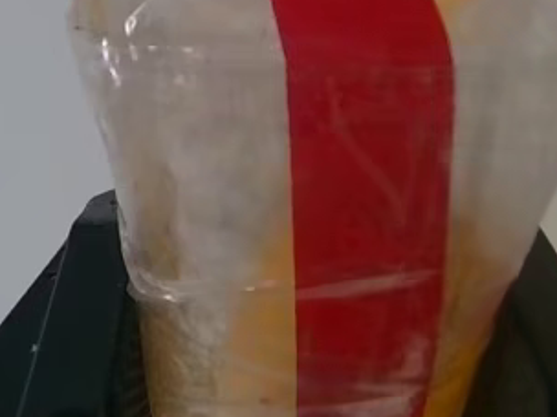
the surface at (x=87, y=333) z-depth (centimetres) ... 6.3
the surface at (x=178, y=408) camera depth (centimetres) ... 7.2
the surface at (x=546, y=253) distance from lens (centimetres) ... 7.1
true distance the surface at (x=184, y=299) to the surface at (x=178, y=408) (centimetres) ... 1.4
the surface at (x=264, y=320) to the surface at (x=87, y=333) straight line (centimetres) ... 1.5
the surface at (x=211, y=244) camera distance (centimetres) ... 6.3
